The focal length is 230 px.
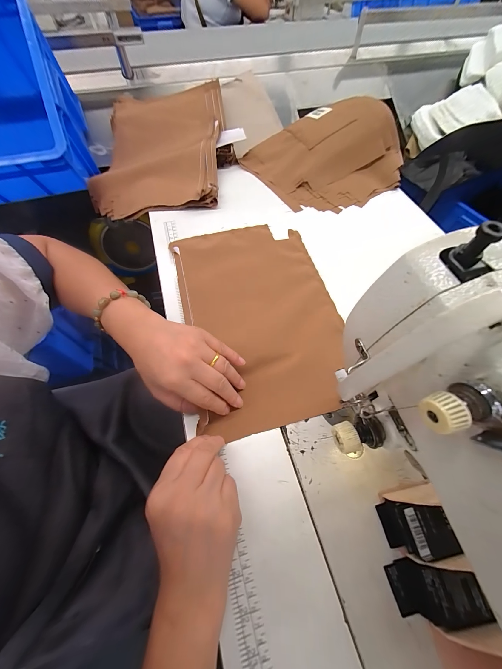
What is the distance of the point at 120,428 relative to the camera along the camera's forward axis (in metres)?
0.359

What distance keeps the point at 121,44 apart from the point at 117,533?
3.439 feet

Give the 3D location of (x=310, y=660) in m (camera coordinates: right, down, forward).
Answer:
(0.050, 0.275, 0.197)

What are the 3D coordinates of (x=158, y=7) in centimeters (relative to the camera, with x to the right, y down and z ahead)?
(-58.9, -209.2, 149.1)

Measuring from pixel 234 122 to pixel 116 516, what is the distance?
957 millimetres

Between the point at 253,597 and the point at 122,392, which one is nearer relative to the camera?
the point at 253,597

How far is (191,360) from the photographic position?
9.52 inches

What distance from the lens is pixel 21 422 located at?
0.780 ft

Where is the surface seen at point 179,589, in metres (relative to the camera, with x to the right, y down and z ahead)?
(-0.054, 0.193, 0.177)

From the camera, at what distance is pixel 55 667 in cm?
30.8

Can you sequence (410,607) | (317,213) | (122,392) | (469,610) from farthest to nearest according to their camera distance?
(317,213) > (122,392) > (410,607) > (469,610)

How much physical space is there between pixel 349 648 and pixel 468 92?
123.4cm

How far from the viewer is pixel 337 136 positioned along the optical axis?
0.491 meters

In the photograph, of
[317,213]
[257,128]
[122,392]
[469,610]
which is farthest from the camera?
[257,128]

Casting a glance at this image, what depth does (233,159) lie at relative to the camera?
0.539m

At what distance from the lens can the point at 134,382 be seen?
41.5 centimetres

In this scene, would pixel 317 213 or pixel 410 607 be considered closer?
pixel 410 607

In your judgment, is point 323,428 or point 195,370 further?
point 323,428

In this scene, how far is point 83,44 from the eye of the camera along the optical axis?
585 millimetres

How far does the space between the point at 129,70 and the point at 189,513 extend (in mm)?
1018

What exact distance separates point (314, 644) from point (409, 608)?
0.090 meters

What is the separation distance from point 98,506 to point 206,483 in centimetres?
24.4

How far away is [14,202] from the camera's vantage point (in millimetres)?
495
